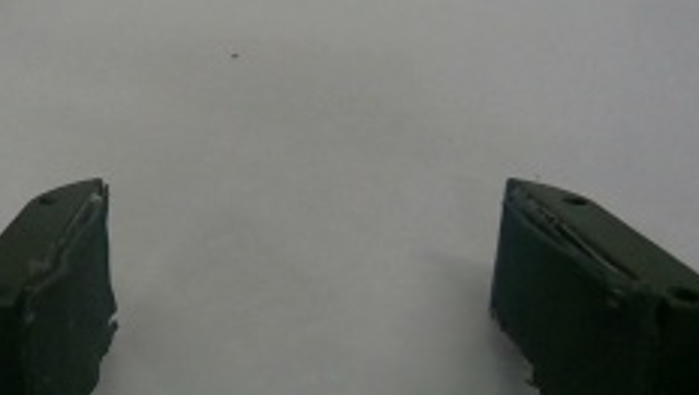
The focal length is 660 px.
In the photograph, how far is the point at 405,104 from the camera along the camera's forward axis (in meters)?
0.14

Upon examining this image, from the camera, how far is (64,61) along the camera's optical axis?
0.454 feet

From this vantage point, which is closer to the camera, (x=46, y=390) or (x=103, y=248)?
(x=46, y=390)

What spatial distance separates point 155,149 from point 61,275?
0.196 feet

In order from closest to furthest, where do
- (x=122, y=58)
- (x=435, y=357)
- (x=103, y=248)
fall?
(x=103, y=248) < (x=435, y=357) < (x=122, y=58)

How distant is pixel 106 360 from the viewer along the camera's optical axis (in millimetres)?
105

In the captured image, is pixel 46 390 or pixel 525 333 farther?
pixel 525 333

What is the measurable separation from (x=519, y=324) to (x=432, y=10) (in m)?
0.08

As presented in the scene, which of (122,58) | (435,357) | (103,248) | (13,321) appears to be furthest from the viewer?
(122,58)

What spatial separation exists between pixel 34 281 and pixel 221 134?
0.224ft

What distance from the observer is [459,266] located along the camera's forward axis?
119mm

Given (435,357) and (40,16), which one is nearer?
(435,357)

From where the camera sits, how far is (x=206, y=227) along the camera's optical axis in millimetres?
119

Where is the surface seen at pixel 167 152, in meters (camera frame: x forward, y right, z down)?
(0.127, -0.036, -0.009)

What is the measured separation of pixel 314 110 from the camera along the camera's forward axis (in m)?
0.14

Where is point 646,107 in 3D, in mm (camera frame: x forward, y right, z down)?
(141, 58, -18)

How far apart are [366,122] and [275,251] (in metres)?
0.03

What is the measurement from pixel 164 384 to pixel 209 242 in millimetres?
27

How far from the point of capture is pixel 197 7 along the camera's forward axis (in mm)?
149

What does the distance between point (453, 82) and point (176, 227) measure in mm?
65

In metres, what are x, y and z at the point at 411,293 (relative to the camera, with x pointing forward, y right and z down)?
(0.116, 0.010, 0.017)

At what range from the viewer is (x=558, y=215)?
0.09m

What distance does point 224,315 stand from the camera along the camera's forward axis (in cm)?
11.1
